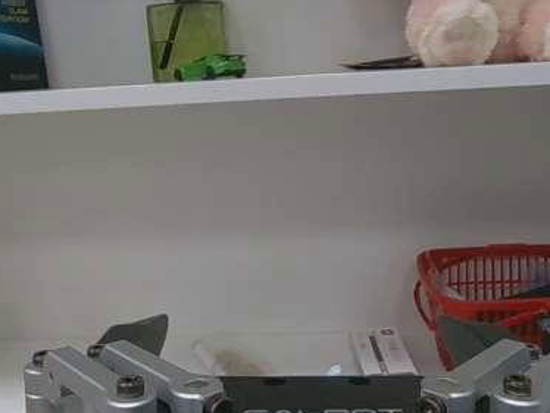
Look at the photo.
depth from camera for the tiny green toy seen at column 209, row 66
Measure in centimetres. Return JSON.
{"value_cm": 49.0}
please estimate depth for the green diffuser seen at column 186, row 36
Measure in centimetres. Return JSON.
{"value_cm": 63.7}
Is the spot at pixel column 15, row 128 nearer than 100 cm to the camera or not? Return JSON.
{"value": true}
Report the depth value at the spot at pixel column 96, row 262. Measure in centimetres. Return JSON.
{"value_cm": 74.4}
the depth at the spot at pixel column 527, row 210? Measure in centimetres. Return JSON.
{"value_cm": 69.7}
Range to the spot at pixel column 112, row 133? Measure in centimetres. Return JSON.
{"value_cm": 70.5}
